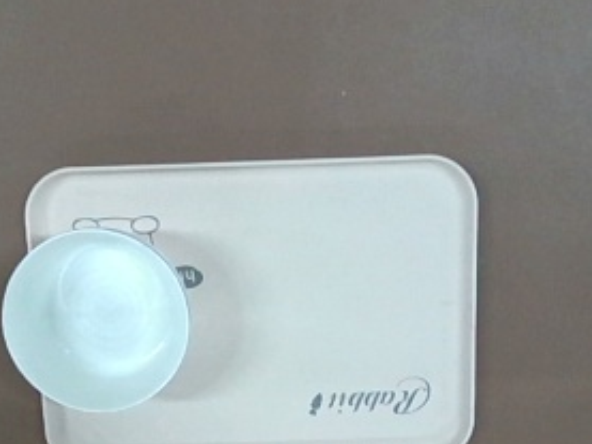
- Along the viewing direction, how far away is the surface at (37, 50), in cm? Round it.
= 56
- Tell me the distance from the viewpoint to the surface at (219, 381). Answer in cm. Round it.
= 58
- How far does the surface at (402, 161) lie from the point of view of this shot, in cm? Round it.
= 57
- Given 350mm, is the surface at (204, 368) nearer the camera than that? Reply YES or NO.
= NO.
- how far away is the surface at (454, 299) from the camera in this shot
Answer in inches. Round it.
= 23
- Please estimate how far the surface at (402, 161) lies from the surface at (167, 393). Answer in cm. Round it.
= 23
